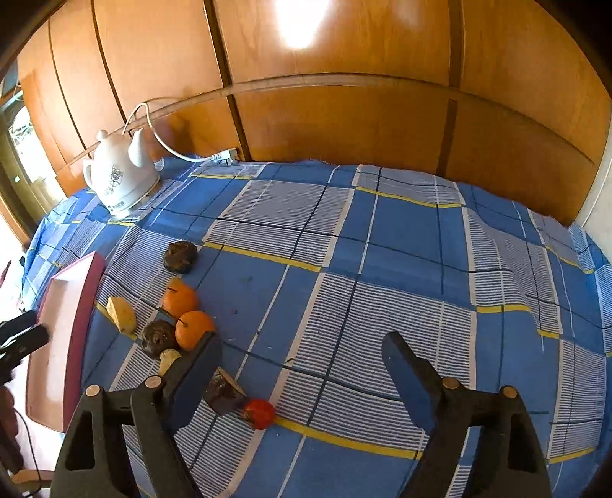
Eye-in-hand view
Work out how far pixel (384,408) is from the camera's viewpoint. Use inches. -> 6.2 in
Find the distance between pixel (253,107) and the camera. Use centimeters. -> 36.1 cm
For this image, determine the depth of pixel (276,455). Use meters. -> 0.143 m
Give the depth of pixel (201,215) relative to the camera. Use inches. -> 13.5 in
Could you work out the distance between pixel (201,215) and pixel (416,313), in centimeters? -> 32.9 cm
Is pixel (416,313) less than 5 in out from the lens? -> no
